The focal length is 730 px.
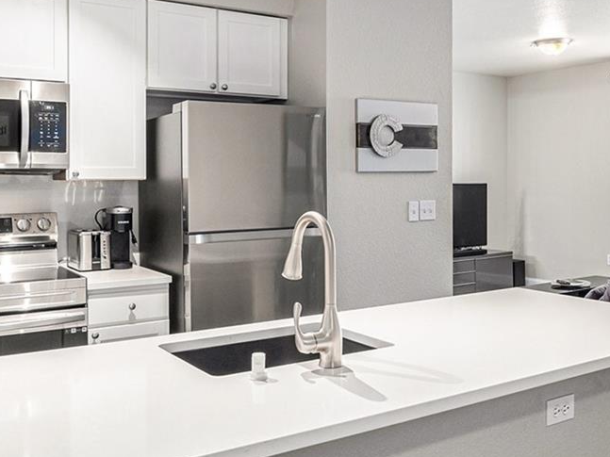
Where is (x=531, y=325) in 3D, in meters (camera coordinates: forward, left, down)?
(2.27, -0.71, 0.30)

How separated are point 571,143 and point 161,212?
217 inches

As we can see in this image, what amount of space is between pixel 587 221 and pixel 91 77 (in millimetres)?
5804

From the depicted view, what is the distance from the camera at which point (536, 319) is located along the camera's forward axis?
92.6 inches

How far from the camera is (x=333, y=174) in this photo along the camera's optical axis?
3843 mm

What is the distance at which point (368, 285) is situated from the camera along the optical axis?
3984 millimetres

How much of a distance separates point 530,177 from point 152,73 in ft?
18.8

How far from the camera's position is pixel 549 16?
5.33m

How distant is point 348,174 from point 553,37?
315 cm

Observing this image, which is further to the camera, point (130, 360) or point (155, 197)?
point (155, 197)

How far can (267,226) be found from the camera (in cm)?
368

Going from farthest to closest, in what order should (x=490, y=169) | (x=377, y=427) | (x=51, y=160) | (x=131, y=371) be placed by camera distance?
(x=490, y=169)
(x=51, y=160)
(x=131, y=371)
(x=377, y=427)

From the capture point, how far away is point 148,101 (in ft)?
13.4

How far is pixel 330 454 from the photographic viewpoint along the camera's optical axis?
161 centimetres

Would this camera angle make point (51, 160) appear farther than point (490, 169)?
No

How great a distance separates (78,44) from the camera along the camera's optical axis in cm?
355

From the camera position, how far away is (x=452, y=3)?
181 inches

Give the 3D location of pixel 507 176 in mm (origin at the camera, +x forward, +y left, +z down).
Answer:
(8666, -2459, -638)

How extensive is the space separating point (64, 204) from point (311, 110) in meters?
1.39

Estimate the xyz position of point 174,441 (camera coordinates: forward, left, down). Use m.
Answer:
(1.36, 0.23, 0.37)

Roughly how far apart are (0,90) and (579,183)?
6203 mm

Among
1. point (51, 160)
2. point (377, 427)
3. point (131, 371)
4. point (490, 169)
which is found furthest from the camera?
point (490, 169)

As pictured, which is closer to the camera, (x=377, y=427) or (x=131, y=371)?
(x=377, y=427)
